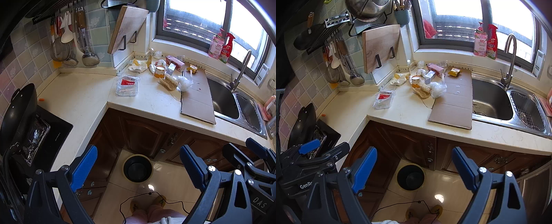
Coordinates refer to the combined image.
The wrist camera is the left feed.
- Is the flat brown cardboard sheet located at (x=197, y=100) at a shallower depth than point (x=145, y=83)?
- yes
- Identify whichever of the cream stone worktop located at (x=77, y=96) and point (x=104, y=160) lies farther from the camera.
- point (x=104, y=160)
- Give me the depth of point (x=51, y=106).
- about 41.4 cm
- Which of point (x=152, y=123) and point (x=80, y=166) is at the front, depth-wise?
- point (x=80, y=166)
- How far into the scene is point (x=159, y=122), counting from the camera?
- about 42.1 cm
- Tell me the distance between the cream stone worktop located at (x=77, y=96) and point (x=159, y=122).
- about 39.2 cm
